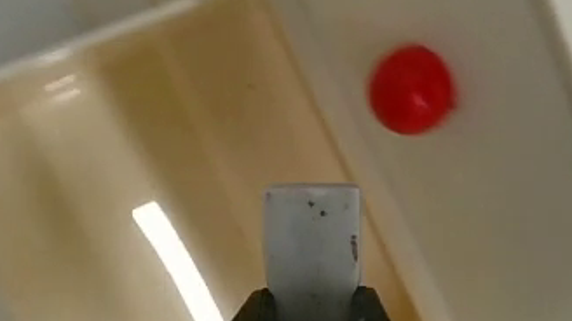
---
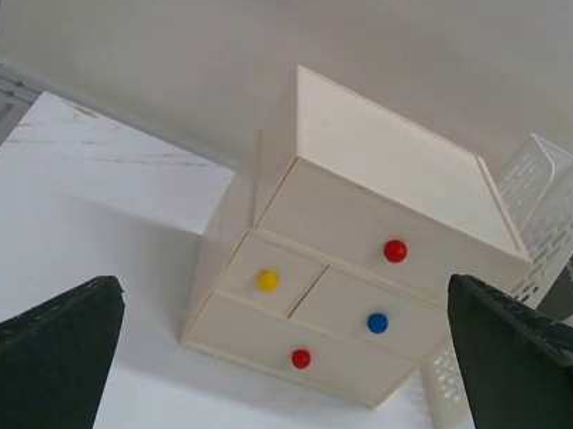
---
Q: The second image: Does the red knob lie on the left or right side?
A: Right
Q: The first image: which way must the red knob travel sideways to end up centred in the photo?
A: Left
